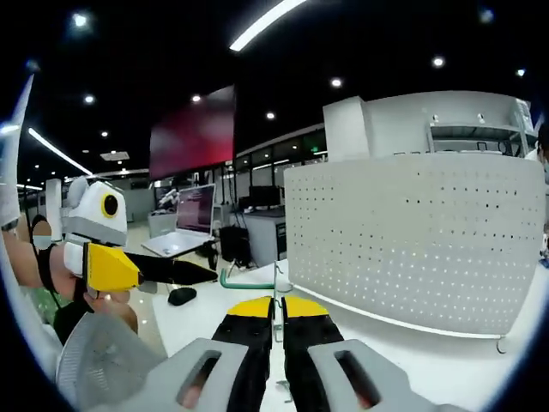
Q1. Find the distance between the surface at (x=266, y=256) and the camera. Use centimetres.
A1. 254.1

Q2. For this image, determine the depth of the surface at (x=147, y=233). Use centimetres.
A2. 380.4

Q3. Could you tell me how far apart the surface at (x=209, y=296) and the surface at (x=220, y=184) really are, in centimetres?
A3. 508.9

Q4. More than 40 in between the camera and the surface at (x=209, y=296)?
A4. No.

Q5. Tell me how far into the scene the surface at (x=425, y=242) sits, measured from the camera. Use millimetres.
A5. 256

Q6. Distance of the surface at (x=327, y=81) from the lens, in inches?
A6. 90.5

